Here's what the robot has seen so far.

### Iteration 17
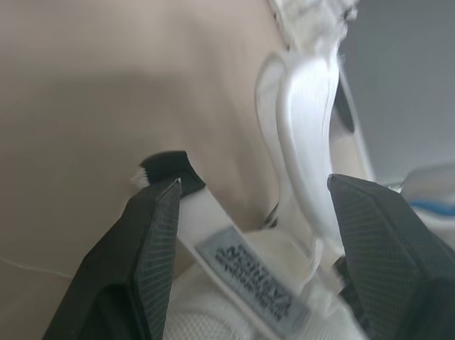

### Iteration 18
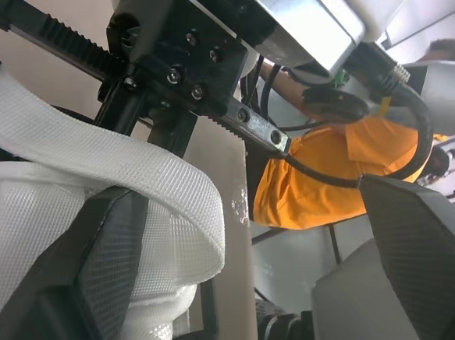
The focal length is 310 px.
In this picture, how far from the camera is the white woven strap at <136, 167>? 3.6 in
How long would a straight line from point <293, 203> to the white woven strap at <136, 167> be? 34.5 in
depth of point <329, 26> 3.2 in
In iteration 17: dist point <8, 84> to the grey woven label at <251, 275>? 3.3 in
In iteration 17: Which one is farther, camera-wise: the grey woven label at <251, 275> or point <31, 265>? The grey woven label at <251, 275>
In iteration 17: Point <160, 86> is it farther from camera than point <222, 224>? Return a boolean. True
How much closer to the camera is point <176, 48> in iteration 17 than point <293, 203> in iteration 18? 31.0 in
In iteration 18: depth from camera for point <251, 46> 4.3 in
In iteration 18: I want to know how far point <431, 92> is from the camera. 10.4 in
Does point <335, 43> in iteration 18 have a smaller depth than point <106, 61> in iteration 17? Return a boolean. True
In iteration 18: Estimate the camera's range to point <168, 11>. 3.6 in
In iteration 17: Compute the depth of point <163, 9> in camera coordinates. 5.5 in
